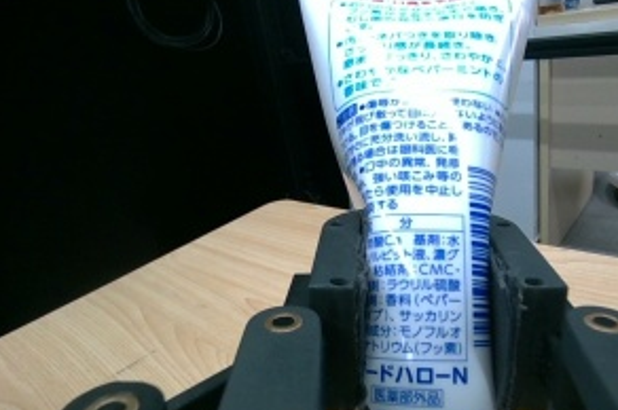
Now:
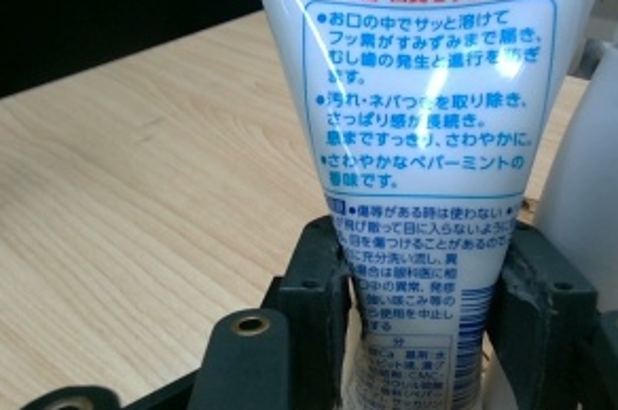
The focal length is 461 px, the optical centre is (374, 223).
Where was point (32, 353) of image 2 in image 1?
out of view
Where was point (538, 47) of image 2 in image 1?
moved
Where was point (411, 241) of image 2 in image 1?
moved
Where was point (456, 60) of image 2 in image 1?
moved
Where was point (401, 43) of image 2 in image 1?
moved
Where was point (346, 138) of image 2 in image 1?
moved
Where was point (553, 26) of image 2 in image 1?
moved
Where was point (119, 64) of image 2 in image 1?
[111, 287]
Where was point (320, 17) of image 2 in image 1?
moved
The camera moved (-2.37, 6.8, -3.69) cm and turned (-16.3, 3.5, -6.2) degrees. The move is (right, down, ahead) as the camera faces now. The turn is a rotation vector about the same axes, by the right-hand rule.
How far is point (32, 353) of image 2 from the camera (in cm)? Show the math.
In image 1: out of view, so can't triangulate
Estimated depth ≈ 20.7 cm
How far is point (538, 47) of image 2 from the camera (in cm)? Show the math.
In image 1: it moved, so can't triangulate
Estimated depth ≈ 7.2 cm
